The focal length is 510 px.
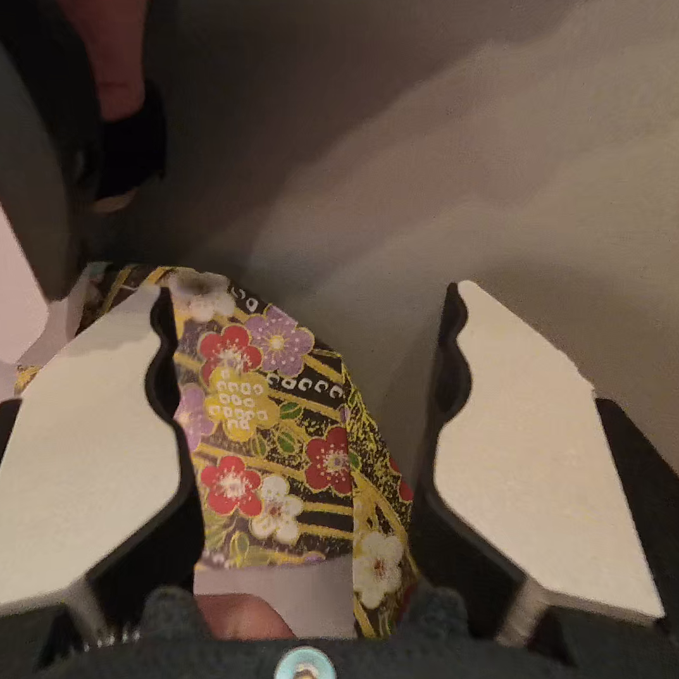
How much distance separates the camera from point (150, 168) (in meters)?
0.120

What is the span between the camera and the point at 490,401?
0.090 metres

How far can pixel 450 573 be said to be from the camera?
72 mm

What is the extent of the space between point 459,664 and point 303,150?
0.129 metres

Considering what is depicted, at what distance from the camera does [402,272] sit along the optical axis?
0.485ft

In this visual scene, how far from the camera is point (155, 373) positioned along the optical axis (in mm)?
94

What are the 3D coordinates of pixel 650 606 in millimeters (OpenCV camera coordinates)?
(35, 31, 62)

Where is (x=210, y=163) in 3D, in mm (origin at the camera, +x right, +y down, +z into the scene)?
(-39, -53, 148)

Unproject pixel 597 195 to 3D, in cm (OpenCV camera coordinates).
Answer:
(6.9, -3.9, 14.1)

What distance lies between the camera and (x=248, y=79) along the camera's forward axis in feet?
0.471

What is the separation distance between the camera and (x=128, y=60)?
3.69 inches

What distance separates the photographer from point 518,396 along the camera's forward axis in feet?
0.299

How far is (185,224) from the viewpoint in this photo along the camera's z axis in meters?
0.151
